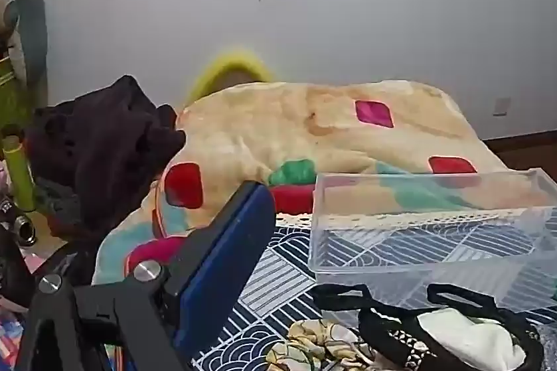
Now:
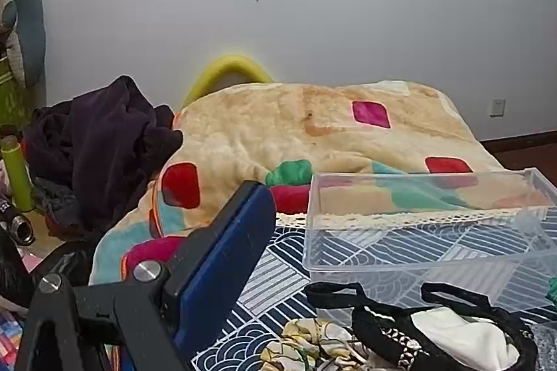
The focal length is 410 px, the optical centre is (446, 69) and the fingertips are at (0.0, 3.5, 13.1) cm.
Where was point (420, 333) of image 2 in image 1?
[427, 334]
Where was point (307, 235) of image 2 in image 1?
[312, 236]
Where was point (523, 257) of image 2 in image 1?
[528, 258]
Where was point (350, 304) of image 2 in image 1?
[356, 306]
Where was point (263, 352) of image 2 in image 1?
[269, 354]
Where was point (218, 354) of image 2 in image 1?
[223, 355]
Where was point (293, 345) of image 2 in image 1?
[298, 346]
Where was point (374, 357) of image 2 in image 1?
[381, 358]
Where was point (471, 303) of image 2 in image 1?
[477, 304]
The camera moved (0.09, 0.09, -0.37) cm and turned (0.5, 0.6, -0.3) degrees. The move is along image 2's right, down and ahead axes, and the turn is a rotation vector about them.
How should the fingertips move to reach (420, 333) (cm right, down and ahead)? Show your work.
Same point in image 1: (427, 334)
Lens distortion: too large to triangulate
Depth ≈ 20.7 cm
Right of the camera ≈ -1.5 cm
Down from the camera ≈ 15.7 cm
From the fingertips = (right, down, depth) - fingertips = (-1.5, 15.7, 20.7) - (0.0, 3.5, 13.1) = (-1.5, 12.2, 7.6) cm
If I closed now, would that point be between the fingertips? no
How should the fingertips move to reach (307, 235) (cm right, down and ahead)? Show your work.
Same point in image 1: (312, 236)
Lens distortion: too large to triangulate
Depth ≈ 29.3 cm
Right of the camera ≈ -11.0 cm
Down from the camera ≈ 13.3 cm
From the fingertips = (right, down, depth) - fingertips = (-11.0, 13.3, 29.3) - (0.0, 3.5, 13.1) = (-11.0, 9.8, 16.2) cm
If I closed now, would that point be between the fingertips? no
